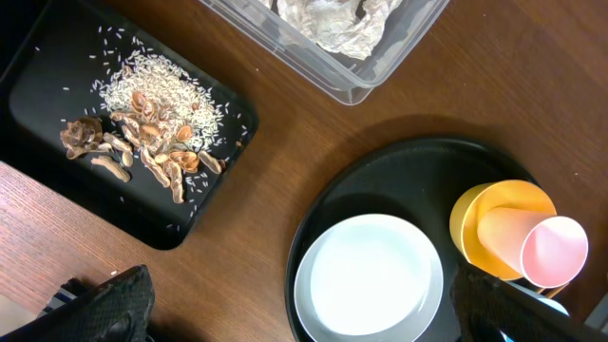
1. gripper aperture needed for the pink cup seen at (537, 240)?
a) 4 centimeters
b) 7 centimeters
b)
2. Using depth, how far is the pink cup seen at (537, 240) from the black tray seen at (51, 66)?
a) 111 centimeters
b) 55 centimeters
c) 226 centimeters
b)
